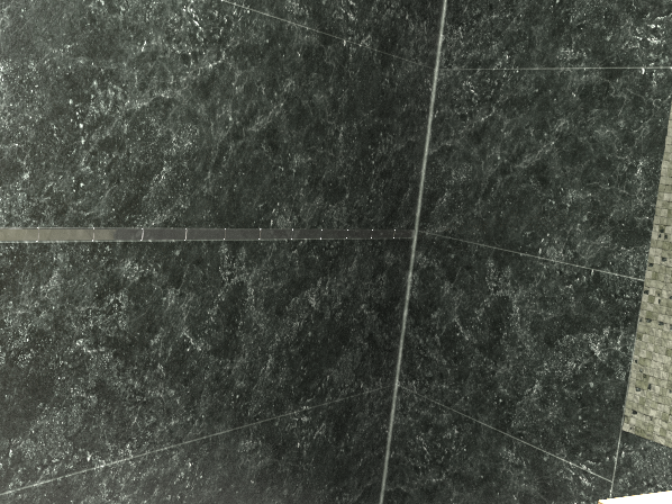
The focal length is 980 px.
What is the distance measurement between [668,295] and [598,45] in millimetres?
739

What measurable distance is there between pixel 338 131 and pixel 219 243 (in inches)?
23.3

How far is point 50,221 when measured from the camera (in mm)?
2050

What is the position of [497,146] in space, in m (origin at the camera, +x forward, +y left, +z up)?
(3.06, -0.51, 0.33)

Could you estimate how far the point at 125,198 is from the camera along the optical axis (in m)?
2.22

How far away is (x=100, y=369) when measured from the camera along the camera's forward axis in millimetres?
2231

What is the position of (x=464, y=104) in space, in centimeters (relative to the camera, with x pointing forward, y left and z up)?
(321, -42, 48)

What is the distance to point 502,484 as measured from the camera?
9.67 ft

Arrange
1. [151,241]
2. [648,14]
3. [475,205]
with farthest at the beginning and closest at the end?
1. [475,205]
2. [648,14]
3. [151,241]

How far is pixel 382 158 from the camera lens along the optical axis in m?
3.14

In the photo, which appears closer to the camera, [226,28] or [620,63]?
[226,28]

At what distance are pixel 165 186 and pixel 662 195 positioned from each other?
1242 mm

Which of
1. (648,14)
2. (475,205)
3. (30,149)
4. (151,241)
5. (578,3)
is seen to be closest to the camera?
(30,149)

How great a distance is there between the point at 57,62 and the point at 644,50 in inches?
58.4

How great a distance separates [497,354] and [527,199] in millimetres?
487

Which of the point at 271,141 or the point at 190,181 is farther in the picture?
the point at 271,141

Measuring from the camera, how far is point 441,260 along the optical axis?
3.27 metres

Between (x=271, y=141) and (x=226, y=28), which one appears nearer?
(x=226, y=28)

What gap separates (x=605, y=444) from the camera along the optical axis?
260cm

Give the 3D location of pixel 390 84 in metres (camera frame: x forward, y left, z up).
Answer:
(3.11, -0.17, 0.52)

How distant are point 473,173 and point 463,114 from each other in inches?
8.2

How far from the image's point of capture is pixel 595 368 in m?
2.65

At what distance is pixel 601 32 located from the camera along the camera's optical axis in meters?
2.71
